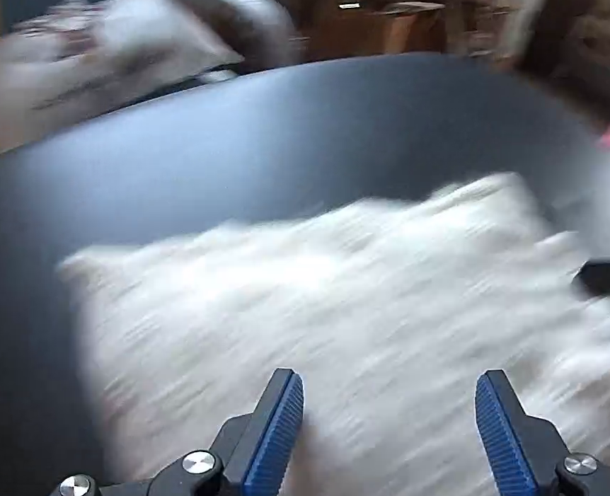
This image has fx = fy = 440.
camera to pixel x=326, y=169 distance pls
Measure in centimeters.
About 34cm
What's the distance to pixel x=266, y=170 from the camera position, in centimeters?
About 33cm
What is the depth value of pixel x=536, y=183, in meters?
About 0.36m
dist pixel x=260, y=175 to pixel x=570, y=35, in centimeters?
About 258cm
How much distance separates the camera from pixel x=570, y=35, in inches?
About 78in
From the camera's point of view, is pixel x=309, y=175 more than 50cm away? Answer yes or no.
No
